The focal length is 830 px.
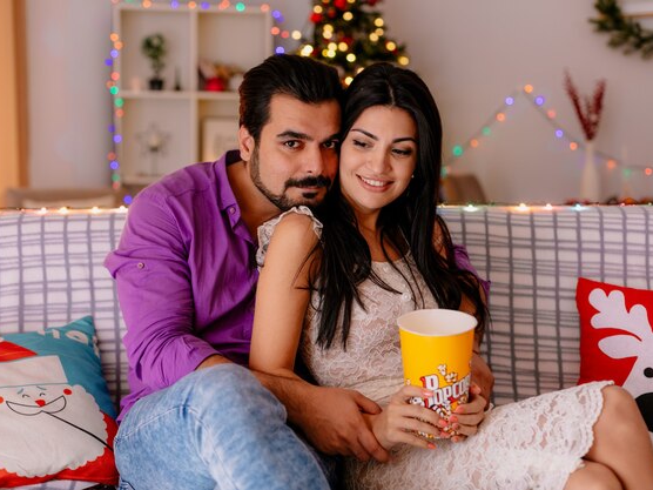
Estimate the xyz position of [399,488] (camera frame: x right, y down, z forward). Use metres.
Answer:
(0.12, 0.41, 1.41)

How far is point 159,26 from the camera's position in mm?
4990

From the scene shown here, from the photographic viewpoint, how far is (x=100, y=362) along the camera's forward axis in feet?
6.05

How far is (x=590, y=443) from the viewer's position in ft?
4.21

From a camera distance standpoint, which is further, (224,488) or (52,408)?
(52,408)

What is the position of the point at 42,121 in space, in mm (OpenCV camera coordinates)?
(-1661, -722, 4893)

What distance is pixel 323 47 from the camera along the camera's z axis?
14.8 ft

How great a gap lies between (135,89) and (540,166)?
254 centimetres

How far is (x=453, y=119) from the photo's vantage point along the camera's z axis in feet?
17.2

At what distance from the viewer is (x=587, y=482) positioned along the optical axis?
48.9 inches

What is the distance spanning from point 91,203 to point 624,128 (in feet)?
11.0

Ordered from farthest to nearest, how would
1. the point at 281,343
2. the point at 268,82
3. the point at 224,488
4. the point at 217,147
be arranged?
the point at 217,147, the point at 268,82, the point at 281,343, the point at 224,488

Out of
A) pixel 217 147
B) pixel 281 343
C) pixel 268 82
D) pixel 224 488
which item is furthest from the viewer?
pixel 217 147

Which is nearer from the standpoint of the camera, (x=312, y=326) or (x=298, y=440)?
(x=298, y=440)

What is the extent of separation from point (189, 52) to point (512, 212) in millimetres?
3458

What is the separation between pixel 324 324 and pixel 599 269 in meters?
0.81

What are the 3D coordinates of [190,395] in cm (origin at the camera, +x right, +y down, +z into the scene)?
(-21, 23, 127)

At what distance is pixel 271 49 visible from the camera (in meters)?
4.99

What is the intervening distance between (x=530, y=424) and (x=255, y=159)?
0.80 m

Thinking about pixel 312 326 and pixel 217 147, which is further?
pixel 217 147

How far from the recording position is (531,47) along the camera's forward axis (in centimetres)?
518

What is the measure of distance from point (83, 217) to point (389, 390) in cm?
85

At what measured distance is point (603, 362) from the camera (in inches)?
72.2
